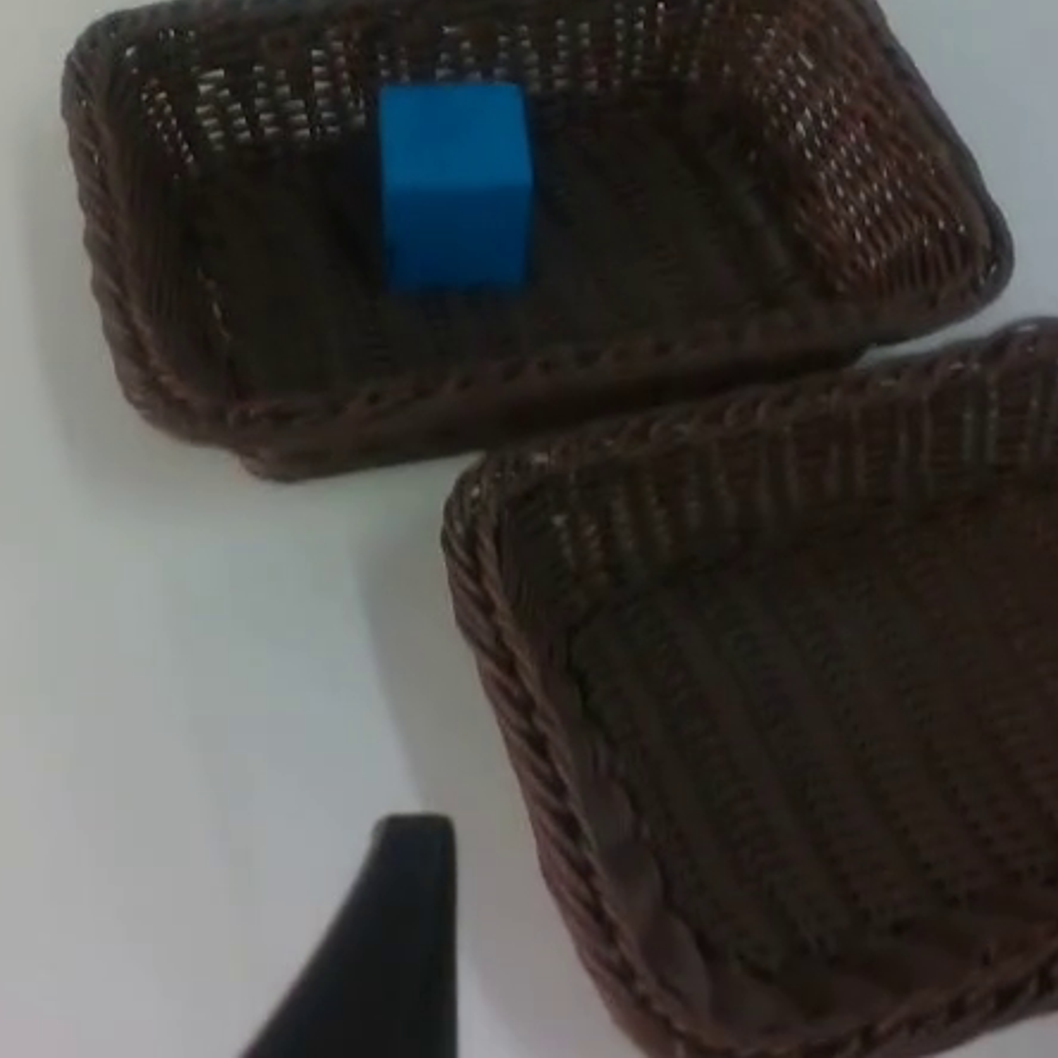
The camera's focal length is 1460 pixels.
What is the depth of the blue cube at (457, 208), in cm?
49.1
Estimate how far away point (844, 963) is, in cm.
40.0
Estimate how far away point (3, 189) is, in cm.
56.3
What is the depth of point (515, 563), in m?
0.434
